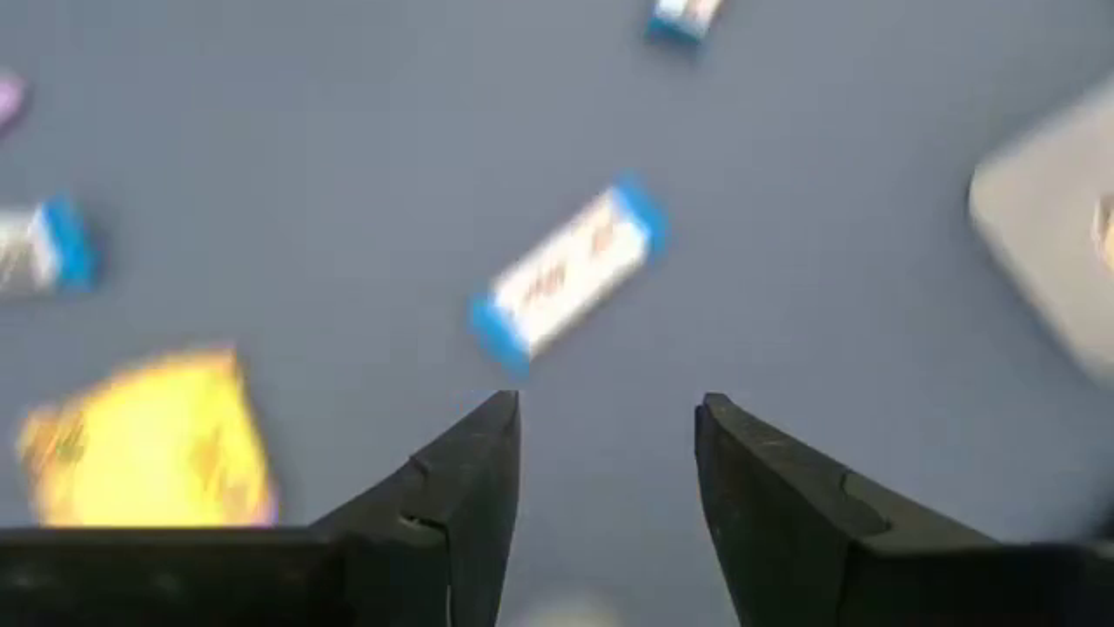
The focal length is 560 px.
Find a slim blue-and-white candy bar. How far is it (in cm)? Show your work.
Position in the image: (547, 289)
Opposite edges: (485, 346), (651, 201)
Span in the image = √((651 − 485)² + (346 − 201)²) = 220 px
Actual span ≈ 10.4 cm
Depth = focal length × actual span ÷ span in the image = 560 × 10.4 ÷ 220 = 26.5 cm
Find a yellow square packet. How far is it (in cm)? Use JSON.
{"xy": [141, 453], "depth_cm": 21.5}
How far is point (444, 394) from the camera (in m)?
0.242
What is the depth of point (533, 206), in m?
0.261
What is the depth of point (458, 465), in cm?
7.2
